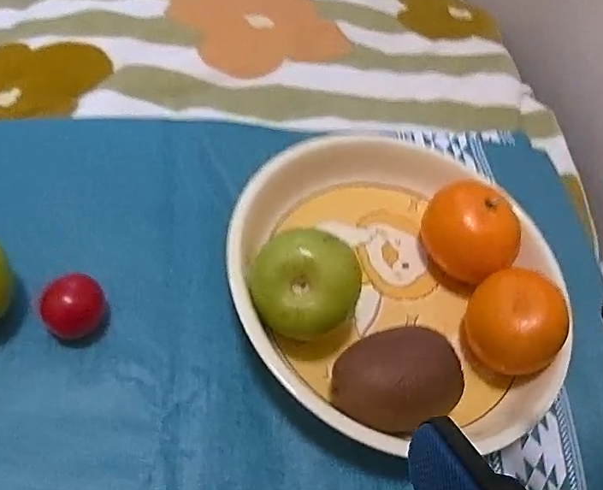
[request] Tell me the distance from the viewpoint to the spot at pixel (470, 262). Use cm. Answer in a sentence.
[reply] From the viewpoint of this photo, the spot at pixel (470, 262) is 28.0 centimetres away.
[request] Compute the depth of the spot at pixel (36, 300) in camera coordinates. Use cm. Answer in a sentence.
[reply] Along the camera's viewing axis, the spot at pixel (36, 300) is 24.5 centimetres out.
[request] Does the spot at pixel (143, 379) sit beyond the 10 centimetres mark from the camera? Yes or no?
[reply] yes
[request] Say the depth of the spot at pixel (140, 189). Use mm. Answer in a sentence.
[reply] From where the picture was taken, the spot at pixel (140, 189) is about 305 millimetres away.
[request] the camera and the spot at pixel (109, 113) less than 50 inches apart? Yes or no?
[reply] yes
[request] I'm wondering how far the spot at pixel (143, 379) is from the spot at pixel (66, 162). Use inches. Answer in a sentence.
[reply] From the spot at pixel (66, 162) to the spot at pixel (143, 379) it is 6.1 inches.
